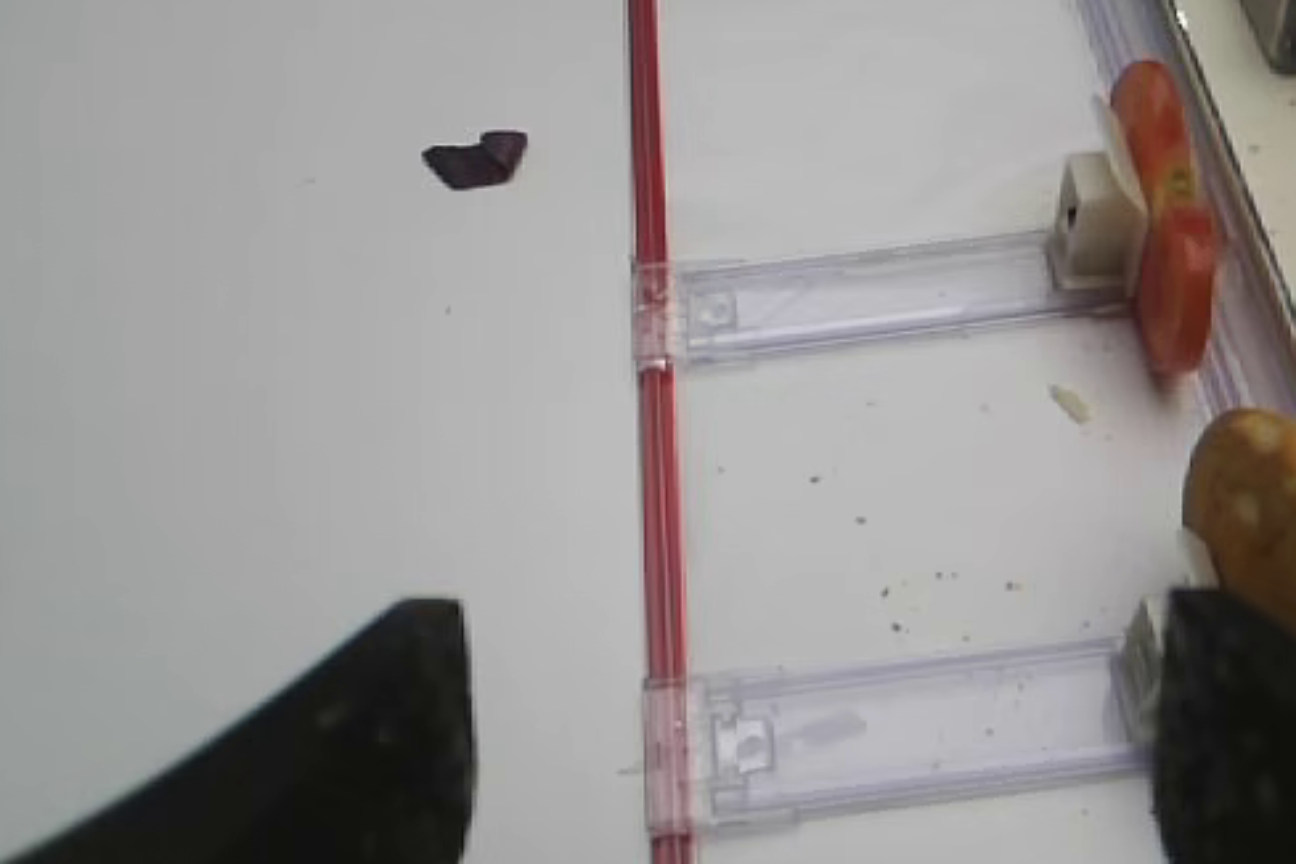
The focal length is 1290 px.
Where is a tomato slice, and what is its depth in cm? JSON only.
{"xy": [1178, 271], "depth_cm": 34.5}
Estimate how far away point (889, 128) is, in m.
0.449
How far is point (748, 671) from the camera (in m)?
0.344
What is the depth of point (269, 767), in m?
0.086
